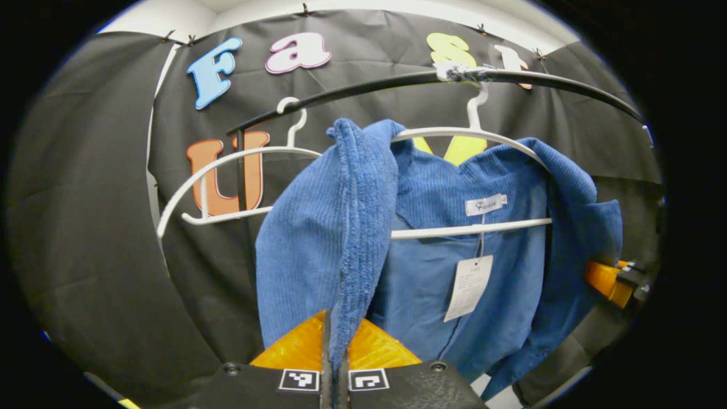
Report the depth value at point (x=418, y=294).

Roughly 18.2 centimetres.

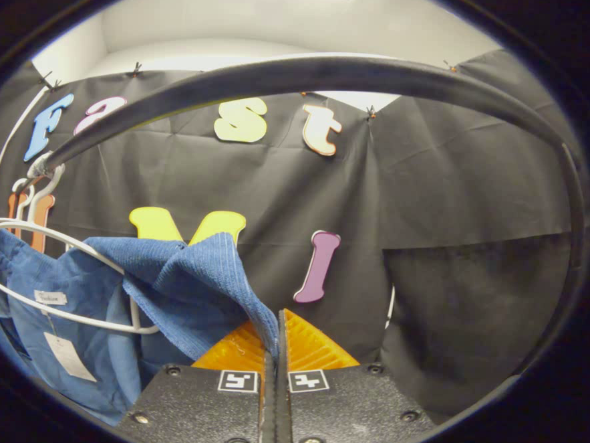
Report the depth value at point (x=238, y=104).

Roughly 71.5 centimetres.

